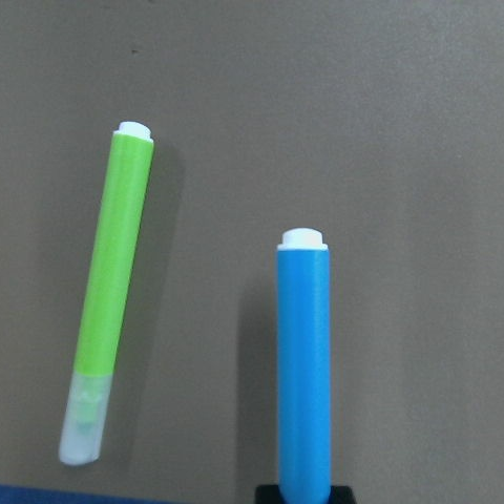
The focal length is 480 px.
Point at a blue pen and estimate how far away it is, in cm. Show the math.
Location: (305, 433)
Edge pixels: (279, 366), (329, 365)
Apparent size = √((329 − 279)² + (366 − 365)²) = 50 px
True size ≈ 1.6 cm
Depth = focal length × true size ÷ apparent size = 480 × 1.6 ÷ 50 = 15.4 cm
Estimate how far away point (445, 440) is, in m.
0.202
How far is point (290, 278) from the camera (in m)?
0.153
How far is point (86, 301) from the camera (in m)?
0.200
